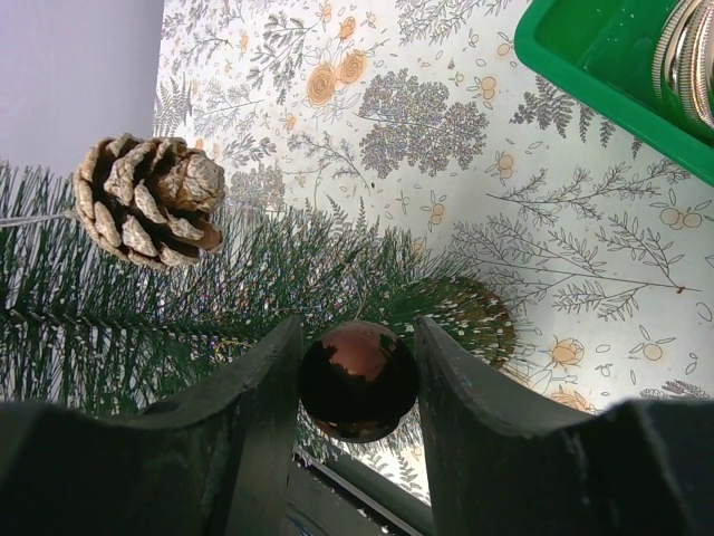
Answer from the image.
### Depth check: which is nearer the camera, pixel (211, 132) or the pale-tipped pine cone at (148, 201)?
the pale-tipped pine cone at (148, 201)

### Which one is closer up, the glossy dark brown ball ornament at (358, 380) or pixel (585, 345)?
the glossy dark brown ball ornament at (358, 380)

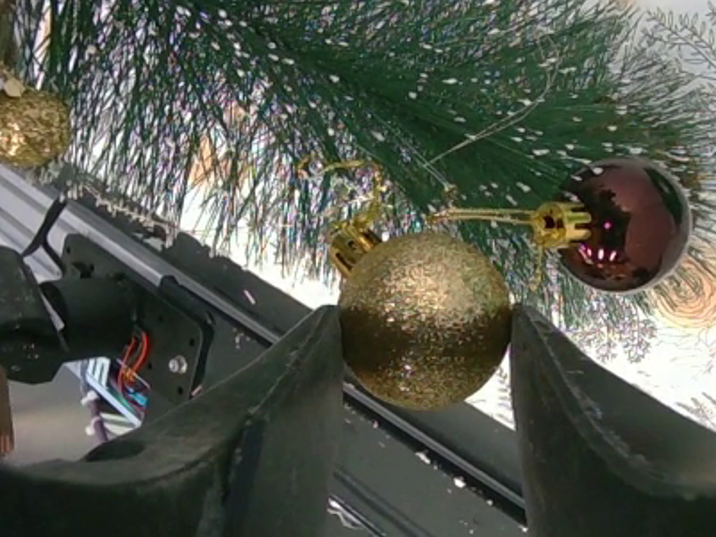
### Depth check: which is nearer the camera, pixel (620, 423) or the dark red ball at (624, 225)?
pixel (620, 423)

### Which one is closer up, the gold glitter ball at (424, 318) or pixel (568, 414)?
pixel (568, 414)

